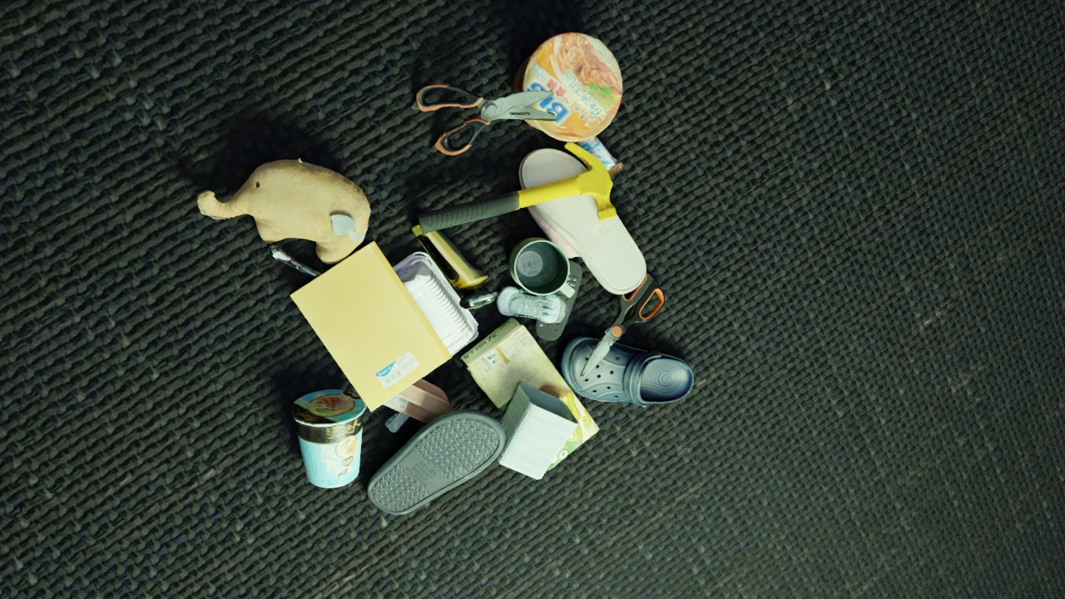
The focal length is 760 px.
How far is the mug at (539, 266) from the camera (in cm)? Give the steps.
Endpoints: (508, 266), (569, 266)
True size ≈ 9.5 cm
Apparent size = 569 − 508 = 61 px
Depth = focal length × true size ÷ apparent size = 760 × 9.5 ÷ 61 = 118.4 cm
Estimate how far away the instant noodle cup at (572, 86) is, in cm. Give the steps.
Endpoints: (568, 32), (568, 142)
True size ≈ 16.2 cm
Apparent size = 142 − 32 = 110 px
Depth = focal length × true size ÷ apparent size = 760 × 16.2 ÷ 110 = 111.9 cm
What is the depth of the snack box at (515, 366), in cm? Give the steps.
Endpoints: (486, 336), (574, 450)
True size ≈ 23.5 cm
Apparent size = √((574 − 486)² + (450 − 336)²) = 144 px
Depth = focal length × true size ÷ apparent size = 760 × 23.5 ÷ 144 = 124.0 cm
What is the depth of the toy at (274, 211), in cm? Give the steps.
Endpoints: (202, 191), (358, 246)
True size ≈ 23.0 cm
Apparent size = √((358 − 202)² + (246 − 191)²) = 165 px
Depth = focal length × true size ÷ apparent size = 760 × 23.0 ÷ 165 = 105.9 cm
